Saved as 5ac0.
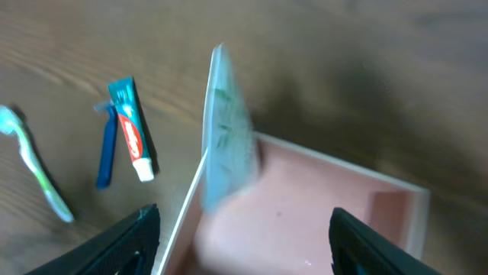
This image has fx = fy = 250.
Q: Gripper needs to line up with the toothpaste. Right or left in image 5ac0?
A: left
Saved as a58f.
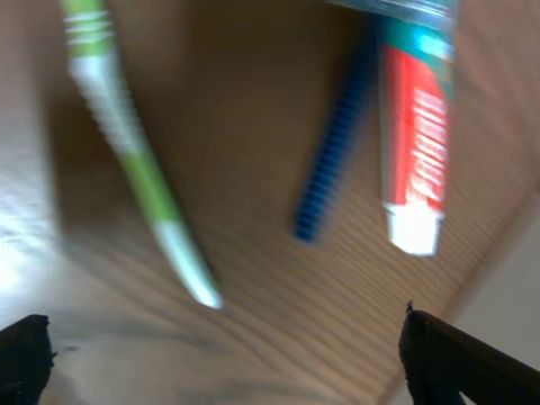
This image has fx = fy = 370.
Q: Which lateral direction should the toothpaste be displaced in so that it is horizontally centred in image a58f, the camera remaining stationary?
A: left
